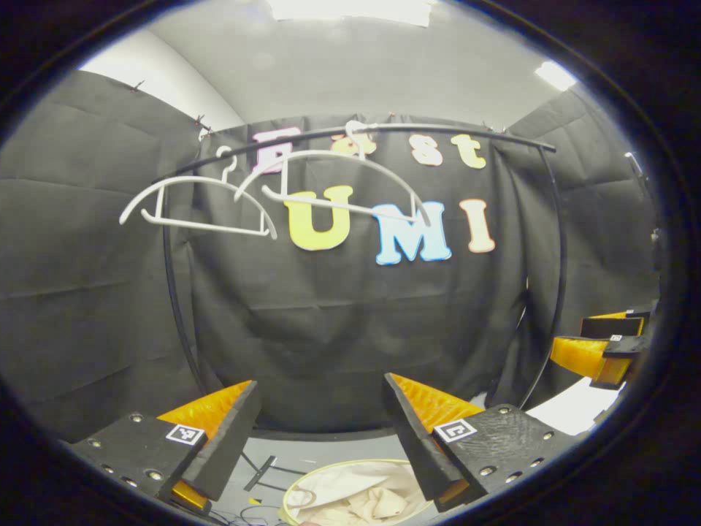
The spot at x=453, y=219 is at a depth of 97 cm.
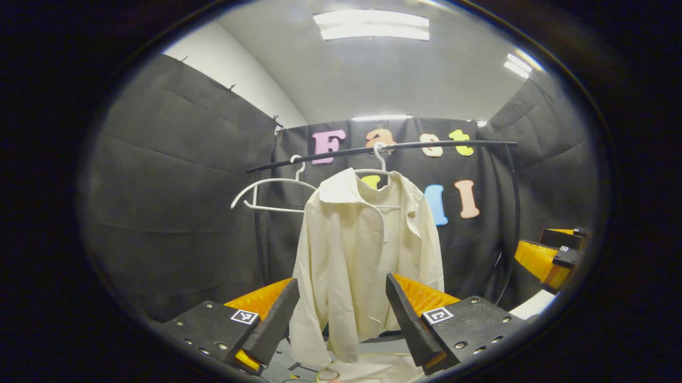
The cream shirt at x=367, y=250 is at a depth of 37 cm.
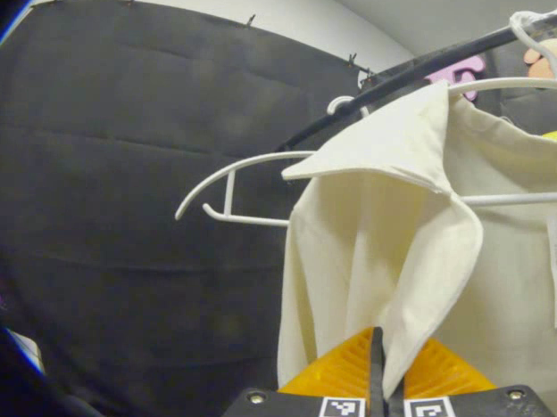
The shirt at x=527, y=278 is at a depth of 15 cm.
